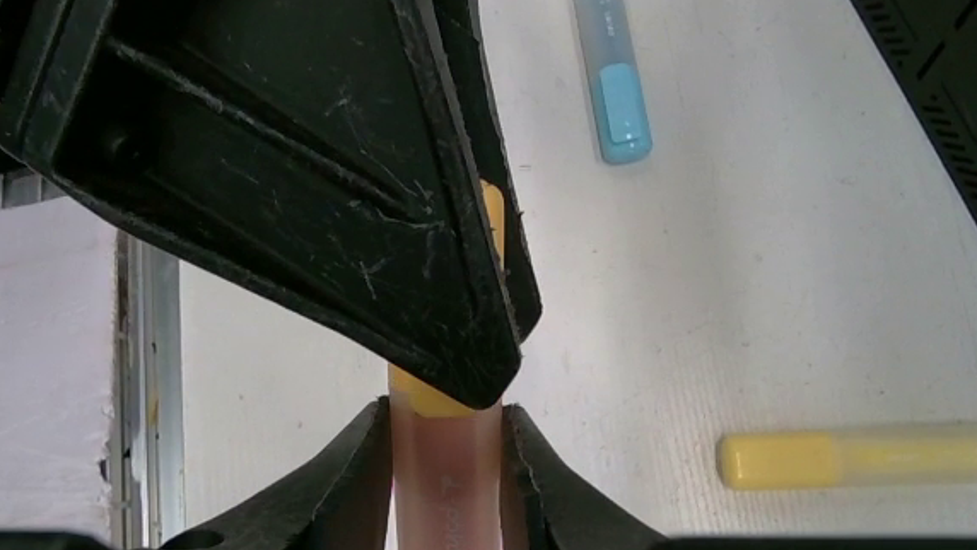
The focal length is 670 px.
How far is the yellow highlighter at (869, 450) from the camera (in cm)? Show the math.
Real size ≈ 2.3 cm
Opposite edges: (869, 427), (871, 484)
Size in pixels = √((871 − 869)² + (484 − 427)²) = 57 px
Distance from the camera = focal length × real size ÷ size in pixels = 670 × 2.3 ÷ 57 = 27.0 cm
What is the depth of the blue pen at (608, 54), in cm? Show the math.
Real size ≈ 2.4 cm
Opposite edges: (584, 59), (633, 49)
Size in pixels = √((633 − 584)² + (59 − 49)²) = 50 px
Distance from the camera = focal length × real size ÷ size in pixels = 670 × 2.4 ÷ 50 = 32.2 cm
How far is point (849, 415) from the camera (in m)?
0.289
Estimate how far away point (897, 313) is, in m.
0.291
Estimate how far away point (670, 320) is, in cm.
31.3
